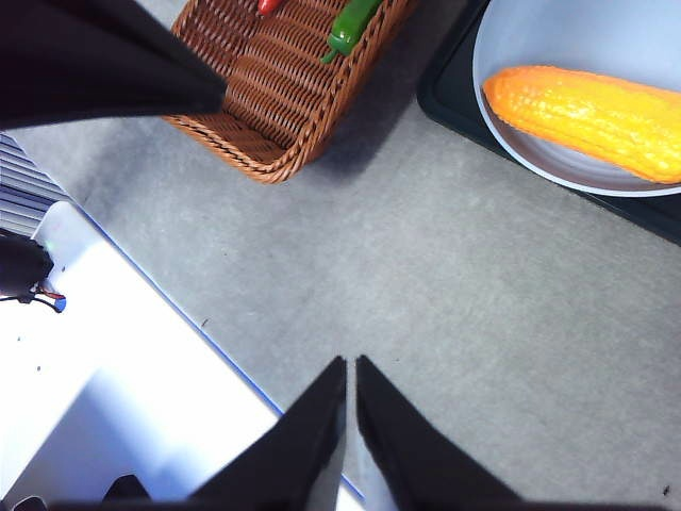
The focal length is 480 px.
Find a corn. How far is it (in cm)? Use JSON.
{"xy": [591, 108], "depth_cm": 27.3}
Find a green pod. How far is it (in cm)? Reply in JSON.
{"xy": [349, 22], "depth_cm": 35.8}
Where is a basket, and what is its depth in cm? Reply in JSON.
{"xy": [286, 73], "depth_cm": 42.4}
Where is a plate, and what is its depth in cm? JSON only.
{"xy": [575, 32], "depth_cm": 33.0}
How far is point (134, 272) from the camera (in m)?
0.469
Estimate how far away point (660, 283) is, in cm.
28.4
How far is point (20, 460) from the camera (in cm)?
48.4
